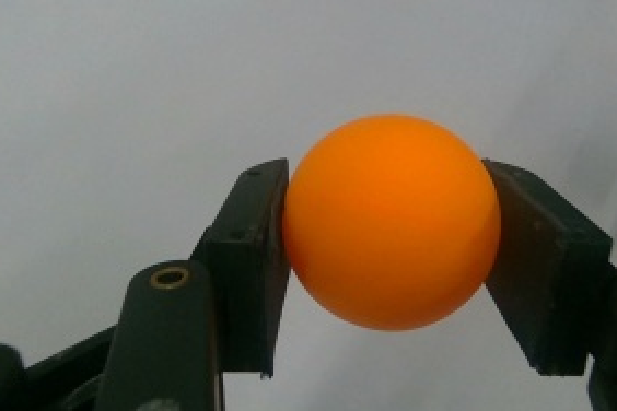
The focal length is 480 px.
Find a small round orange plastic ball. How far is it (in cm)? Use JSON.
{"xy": [390, 208], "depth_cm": 8.2}
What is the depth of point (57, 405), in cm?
6.4
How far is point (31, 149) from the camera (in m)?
0.226
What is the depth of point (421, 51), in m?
0.306
